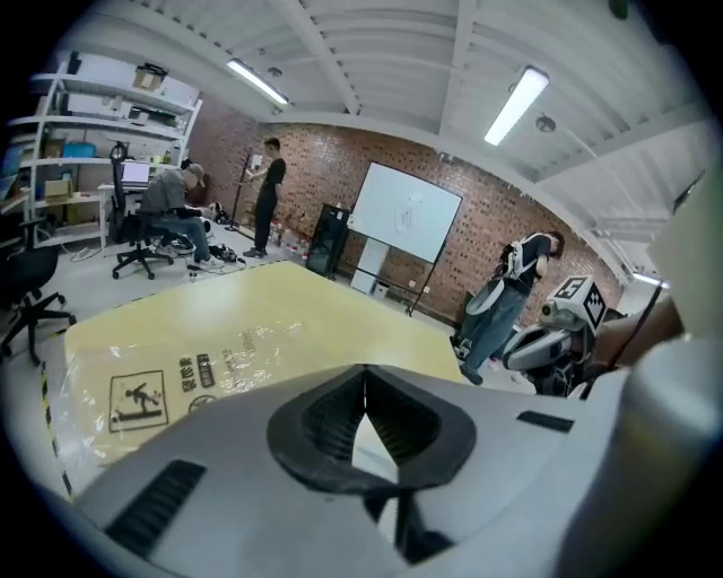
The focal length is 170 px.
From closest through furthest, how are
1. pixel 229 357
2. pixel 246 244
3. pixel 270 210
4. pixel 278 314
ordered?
pixel 229 357, pixel 278 314, pixel 270 210, pixel 246 244

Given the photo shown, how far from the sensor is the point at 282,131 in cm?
263.1

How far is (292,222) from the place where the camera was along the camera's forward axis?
2570 millimetres

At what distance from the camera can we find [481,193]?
2.178 m

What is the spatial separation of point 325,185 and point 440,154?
1957mm

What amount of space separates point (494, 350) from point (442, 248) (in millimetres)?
1323

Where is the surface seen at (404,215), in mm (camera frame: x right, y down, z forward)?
(515, -834, 2002)

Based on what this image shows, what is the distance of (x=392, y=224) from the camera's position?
2.051 metres

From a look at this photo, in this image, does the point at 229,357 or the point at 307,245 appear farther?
the point at 307,245

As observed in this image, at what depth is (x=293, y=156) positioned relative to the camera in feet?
8.885

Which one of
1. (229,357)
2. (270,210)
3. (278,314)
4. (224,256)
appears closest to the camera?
(229,357)

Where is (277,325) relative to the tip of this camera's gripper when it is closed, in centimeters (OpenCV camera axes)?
(-16.4, 2.5, 17.6)

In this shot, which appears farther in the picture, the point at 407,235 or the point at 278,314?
the point at 407,235

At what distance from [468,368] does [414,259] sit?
1762 millimetres

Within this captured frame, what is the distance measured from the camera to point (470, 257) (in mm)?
2453

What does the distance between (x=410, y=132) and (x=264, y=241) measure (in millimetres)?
2865

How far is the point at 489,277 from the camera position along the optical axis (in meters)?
2.441

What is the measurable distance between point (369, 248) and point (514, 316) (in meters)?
1.974

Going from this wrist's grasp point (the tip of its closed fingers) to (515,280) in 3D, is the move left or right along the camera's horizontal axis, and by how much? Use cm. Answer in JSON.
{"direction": "right", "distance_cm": 146.9}

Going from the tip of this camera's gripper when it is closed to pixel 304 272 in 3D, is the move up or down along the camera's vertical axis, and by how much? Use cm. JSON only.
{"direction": "up", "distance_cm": 8.6}

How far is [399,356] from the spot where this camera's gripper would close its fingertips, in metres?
0.260

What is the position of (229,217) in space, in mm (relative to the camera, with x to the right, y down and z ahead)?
(-3208, -1569, 3356)

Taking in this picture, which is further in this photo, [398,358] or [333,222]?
[333,222]

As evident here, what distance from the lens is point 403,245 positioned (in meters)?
2.098

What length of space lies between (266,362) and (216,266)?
2.100m

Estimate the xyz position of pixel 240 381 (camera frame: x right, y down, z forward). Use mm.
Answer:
(-153, 123, 167)

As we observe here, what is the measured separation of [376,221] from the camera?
206.7 centimetres
